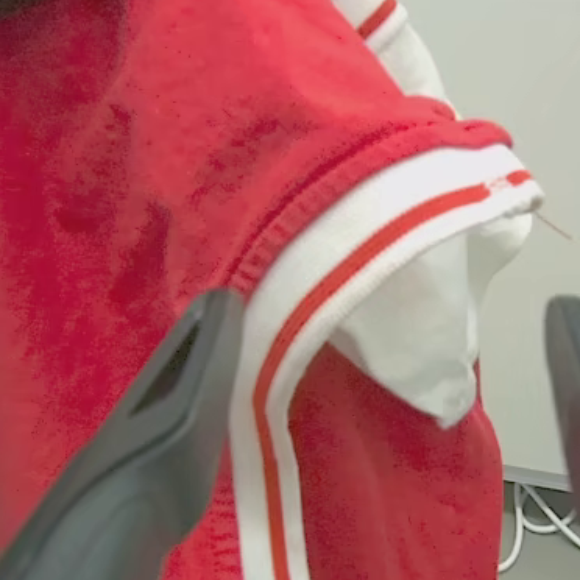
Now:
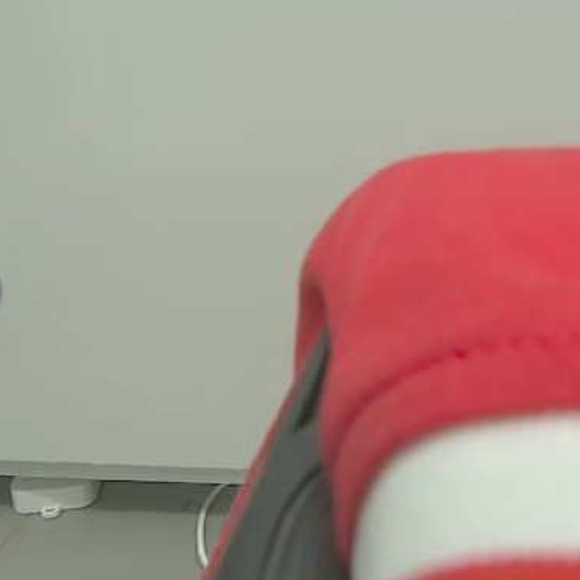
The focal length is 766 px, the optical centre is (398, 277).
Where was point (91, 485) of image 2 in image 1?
hidden
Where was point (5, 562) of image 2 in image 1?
hidden
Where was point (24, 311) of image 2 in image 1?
hidden
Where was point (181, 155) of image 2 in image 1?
hidden
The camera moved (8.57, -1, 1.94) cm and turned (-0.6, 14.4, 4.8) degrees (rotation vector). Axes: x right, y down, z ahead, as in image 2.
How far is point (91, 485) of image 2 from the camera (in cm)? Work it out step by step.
In image 1: hidden, so can't triangulate
Estimated depth: about 87.9 cm
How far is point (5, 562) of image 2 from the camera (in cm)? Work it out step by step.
In image 1: hidden, so can't triangulate
Estimated depth: about 80.5 cm
